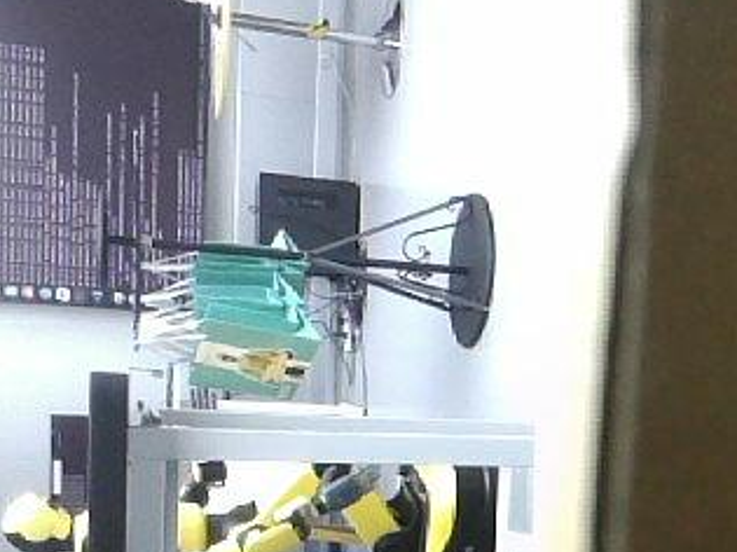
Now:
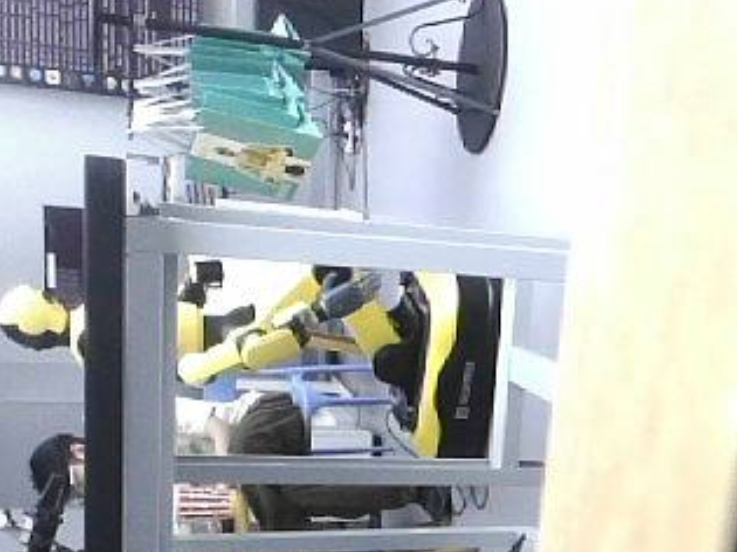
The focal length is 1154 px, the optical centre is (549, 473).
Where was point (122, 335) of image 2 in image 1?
[123, 539]
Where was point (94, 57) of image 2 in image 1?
[103, 275]
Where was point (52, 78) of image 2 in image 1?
[62, 295]
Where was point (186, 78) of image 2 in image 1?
[190, 291]
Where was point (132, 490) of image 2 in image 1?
out of view
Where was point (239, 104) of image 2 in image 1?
[241, 313]
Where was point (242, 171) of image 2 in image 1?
[244, 375]
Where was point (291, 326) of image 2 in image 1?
[292, 520]
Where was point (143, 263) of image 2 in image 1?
[146, 469]
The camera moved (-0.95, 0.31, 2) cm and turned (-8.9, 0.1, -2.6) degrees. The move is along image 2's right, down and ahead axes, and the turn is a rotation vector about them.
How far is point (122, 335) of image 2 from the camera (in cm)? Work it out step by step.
Match in image 1: (123, 539)
Lens distortion: small
With the camera's turn undone = (123, 539) rotated by (8.9, -0.1, 2.6) degrees = (120, 340)
Parallax in y = 340 - 335 = 5 px, too small to triangulate
Depth by eye ≈ 144.7 cm
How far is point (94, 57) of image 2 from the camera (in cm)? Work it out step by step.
Match in image 1: (103, 275)
Lens distortion: small
With the camera's turn undone = (103, 275) rotated by (8.9, -0.1, 2.6) degrees = (96, 62)
Parallax in y = 62 - 57 = 5 px, too small to triangulate
Depth by eye ≈ 464.0 cm
